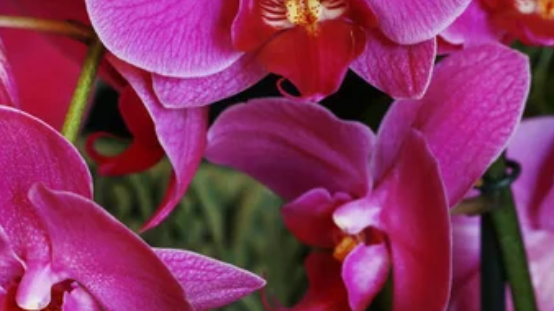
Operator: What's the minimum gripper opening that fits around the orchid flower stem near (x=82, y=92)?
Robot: 0.4 cm
